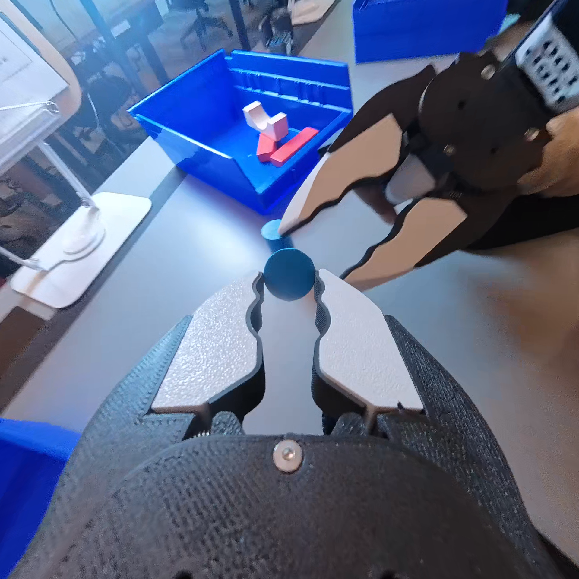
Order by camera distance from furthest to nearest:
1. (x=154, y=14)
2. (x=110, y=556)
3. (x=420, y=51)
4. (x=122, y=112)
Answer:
(x=122, y=112) > (x=154, y=14) > (x=420, y=51) > (x=110, y=556)

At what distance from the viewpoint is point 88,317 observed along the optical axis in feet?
1.118

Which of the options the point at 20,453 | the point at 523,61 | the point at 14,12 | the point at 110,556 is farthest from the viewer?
the point at 14,12

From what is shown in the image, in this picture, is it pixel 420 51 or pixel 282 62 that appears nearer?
pixel 282 62

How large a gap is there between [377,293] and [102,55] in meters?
2.265

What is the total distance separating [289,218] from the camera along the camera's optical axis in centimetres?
15.3

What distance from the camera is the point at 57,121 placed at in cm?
31.9

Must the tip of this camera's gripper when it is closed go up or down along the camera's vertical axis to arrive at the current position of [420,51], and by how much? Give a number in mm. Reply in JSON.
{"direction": "up", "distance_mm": 523}

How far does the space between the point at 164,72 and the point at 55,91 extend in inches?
89.88

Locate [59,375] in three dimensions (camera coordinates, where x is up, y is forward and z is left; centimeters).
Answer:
(-10.8, 30.5, 28.9)

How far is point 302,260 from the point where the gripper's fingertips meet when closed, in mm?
14

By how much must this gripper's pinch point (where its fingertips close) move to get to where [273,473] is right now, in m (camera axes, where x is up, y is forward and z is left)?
(-0.045, -0.097, 0.003)

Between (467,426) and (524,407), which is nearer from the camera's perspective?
(467,426)

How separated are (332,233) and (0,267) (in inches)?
83.01

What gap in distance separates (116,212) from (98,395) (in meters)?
0.320

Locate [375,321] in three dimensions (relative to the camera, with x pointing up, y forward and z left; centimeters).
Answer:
(-1.2, 9.1, -3.2)

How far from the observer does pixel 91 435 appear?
56mm

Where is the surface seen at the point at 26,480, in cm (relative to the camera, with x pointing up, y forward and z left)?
(-19.6, 24.9, 26.9)

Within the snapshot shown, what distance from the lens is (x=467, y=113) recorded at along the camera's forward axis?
0.133 metres

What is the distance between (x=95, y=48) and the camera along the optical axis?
1.461m

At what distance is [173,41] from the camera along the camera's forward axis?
3306 mm

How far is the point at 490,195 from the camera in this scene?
140 millimetres

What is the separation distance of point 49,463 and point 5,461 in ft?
0.122

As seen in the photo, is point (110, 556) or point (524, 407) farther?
point (524, 407)

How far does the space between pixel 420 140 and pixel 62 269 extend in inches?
20.24

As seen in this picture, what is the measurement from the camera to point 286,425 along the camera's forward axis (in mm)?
228

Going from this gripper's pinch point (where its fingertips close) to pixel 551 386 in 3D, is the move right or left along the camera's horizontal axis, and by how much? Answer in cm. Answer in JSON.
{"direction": "right", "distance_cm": 21.7}
